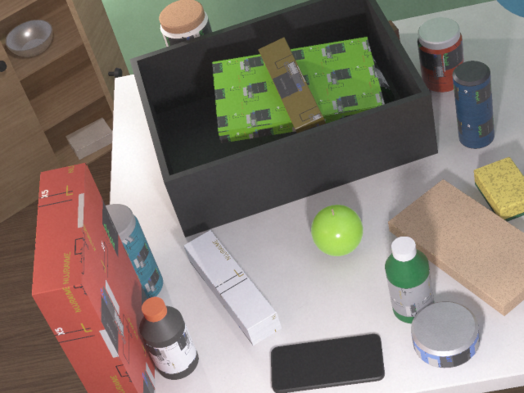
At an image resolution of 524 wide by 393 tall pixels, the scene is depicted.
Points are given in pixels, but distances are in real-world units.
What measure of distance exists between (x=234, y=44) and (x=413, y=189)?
39.5cm

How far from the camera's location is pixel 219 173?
155.6 centimetres

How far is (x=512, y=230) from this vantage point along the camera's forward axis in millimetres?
1482

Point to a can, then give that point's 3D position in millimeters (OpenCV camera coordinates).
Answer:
[473, 104], at (302, -132, 1559)

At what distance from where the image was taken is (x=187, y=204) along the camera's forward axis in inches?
62.25

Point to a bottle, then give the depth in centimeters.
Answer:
(168,340), 139.2 centimeters

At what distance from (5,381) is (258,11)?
3.546 feet

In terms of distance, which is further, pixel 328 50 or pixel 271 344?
pixel 328 50

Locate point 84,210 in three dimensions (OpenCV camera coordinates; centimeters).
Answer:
(-20.7, 1.7, 127.2)

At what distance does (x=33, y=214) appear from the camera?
2874mm

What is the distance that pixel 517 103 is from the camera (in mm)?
1677

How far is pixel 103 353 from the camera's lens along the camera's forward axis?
1283 mm

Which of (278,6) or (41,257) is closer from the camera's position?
(41,257)

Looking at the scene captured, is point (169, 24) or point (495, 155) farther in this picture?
point (169, 24)

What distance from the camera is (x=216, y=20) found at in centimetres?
203.5

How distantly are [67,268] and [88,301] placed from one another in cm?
4.3

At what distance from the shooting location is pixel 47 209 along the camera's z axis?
4.212ft

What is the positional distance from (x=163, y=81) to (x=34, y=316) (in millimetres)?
1045

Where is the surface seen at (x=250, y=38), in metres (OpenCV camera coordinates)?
(-0.018, -0.256, 1.771)
